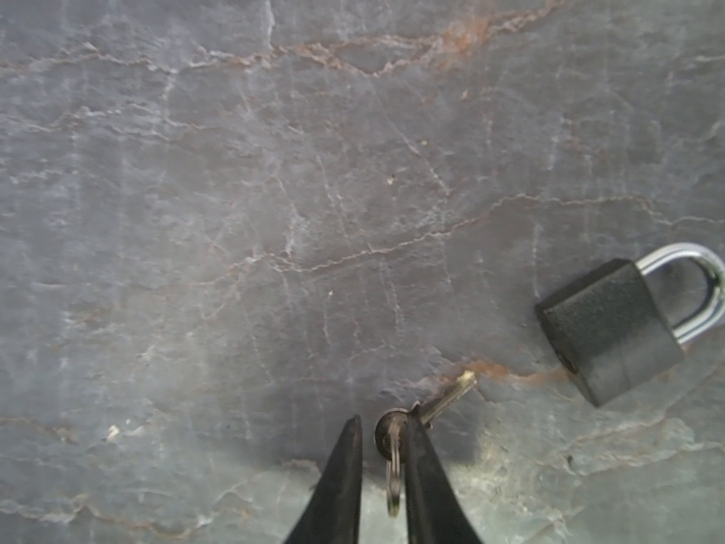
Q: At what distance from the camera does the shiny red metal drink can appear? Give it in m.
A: The camera can't see the shiny red metal drink can from here.
Q: Say whether the surface at (x=205, y=144) is located less than 0.05m from the camera that shot this.
A: No.
Q: How far away does the surface at (x=161, y=351) sit from the point where this was shot? Give it in m.
A: Its depth is about 0.113m.
Q: what depth is the padlock at
Give it in m.
A: Approximately 0.082m.
